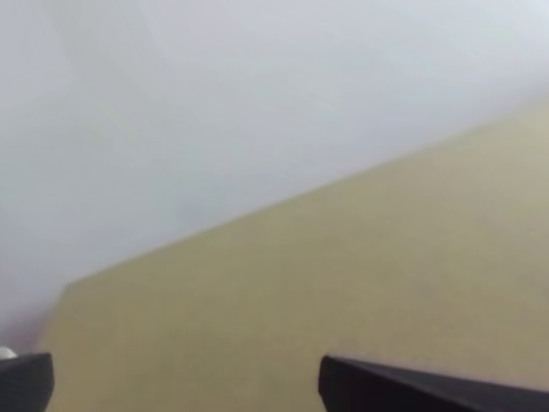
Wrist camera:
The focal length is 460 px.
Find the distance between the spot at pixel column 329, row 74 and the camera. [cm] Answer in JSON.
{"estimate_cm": 64.0}
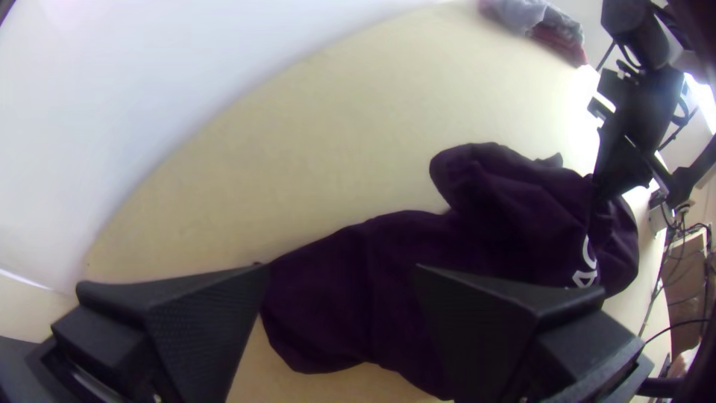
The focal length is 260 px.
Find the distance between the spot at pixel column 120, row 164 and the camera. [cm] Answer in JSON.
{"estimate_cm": 36.5}
